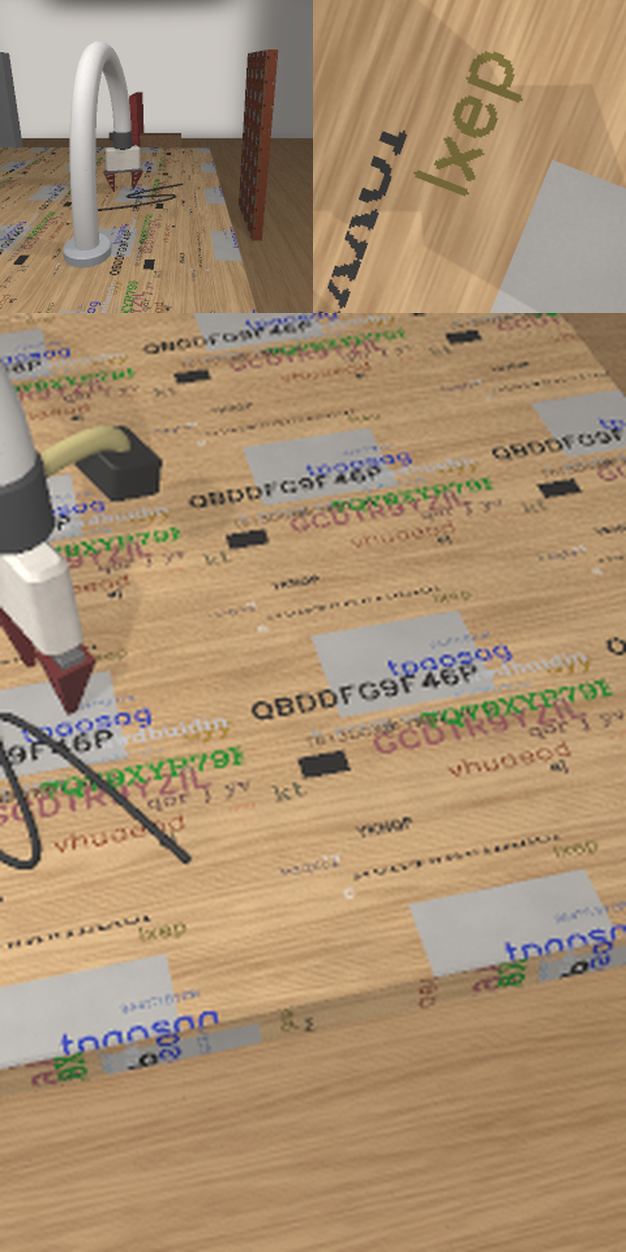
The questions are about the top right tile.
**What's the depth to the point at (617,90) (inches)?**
Roughly 5.2 in.

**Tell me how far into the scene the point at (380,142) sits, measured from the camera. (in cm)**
Depth: 13.9 cm.

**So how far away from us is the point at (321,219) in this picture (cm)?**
The camera is 14.3 cm from the point at (321,219).

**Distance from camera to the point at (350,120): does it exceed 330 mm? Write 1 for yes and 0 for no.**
0

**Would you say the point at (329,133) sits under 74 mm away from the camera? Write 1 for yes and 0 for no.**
0

